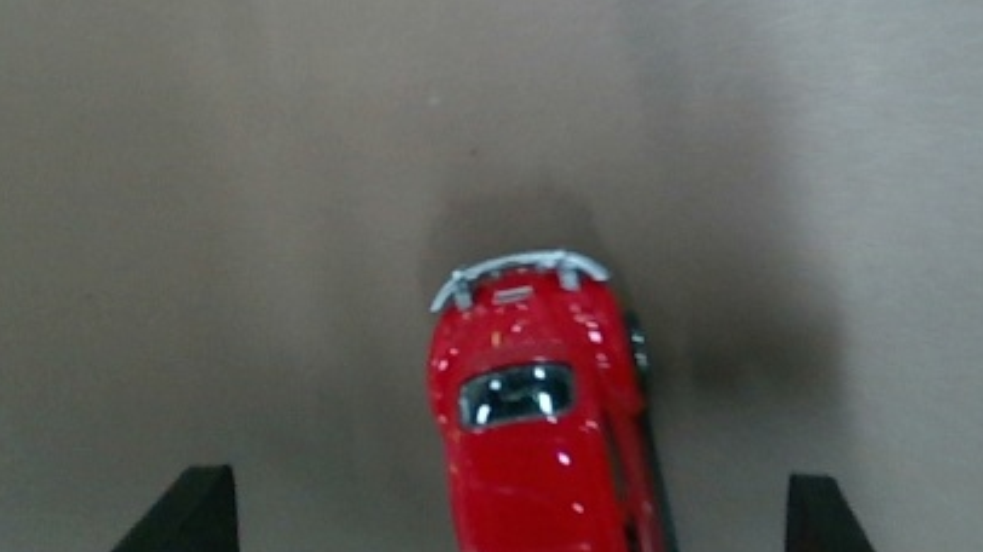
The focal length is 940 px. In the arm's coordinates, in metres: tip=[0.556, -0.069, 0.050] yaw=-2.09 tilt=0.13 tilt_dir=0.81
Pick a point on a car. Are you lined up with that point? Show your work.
Car: pixel (541, 369)
Spot straight below the gripper: (529, 476)
Offset right in the image ≈ 0.001 m
Offset up in the image ≈ 0.018 m
Image right, in the arm's axes = (cos(yaw), sin(yaw)) = (cos(-2.09), sin(-2.09)) = (-0.496, -0.868)
Image up, in the arm's axes = (-sin(yaw), cos(yaw)) = (0.868, -0.496)
Move = offset right × image right + offset up × image up = 0.001 × (-0.496, -0.868) + 0.018 × (0.868, -0.496) = (0.015, -0.010) m
New position = tip + move = (0.556, -0.069) + (0.015, -0.010) = (0.571, -0.079) m
Distance to move = √(0.015² + (-0.010)²) = 0.018 m
Lined up (within 0.02 m)? 0.018 < 0.02, so yes
